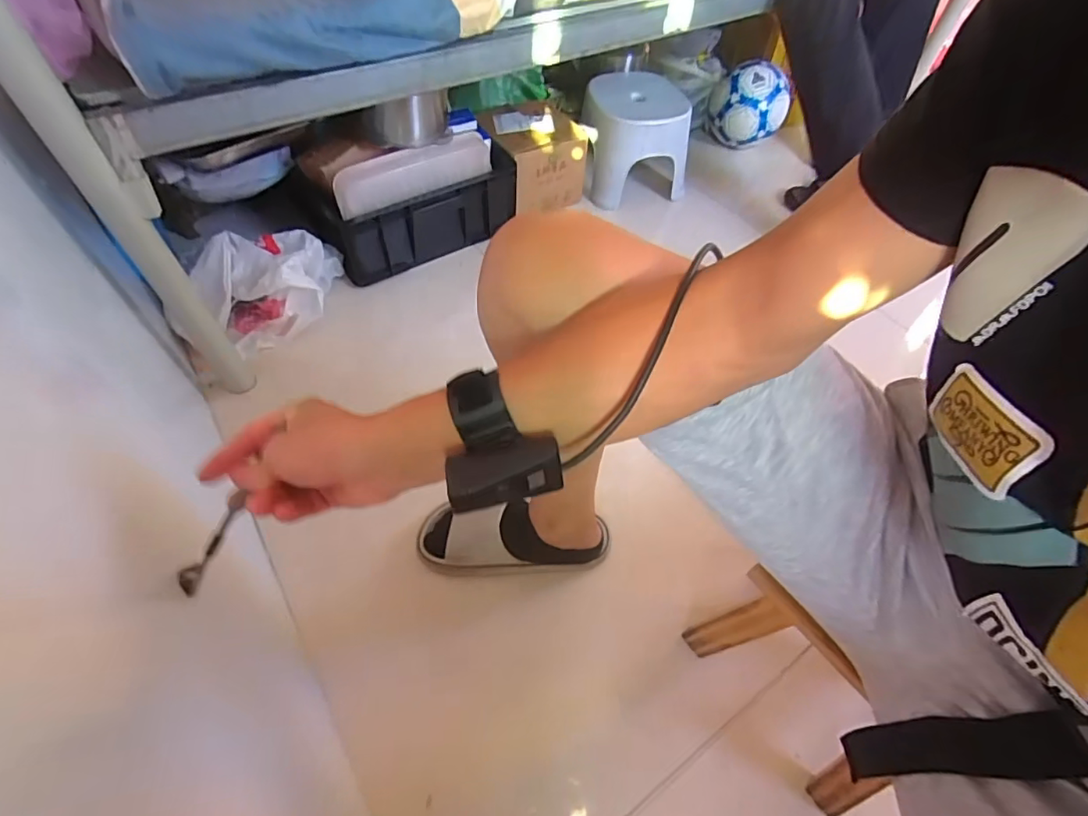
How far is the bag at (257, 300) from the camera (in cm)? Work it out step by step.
Edges: (189, 274), (343, 274)
Physical span ≈ 28.4 cm
Apparent span = 343 - 189 = 154 px
Focal length ≈ 530 px
Depth = focal length × physical span / apparent span = 530 × 28.4 / 154 = 97.7 cm
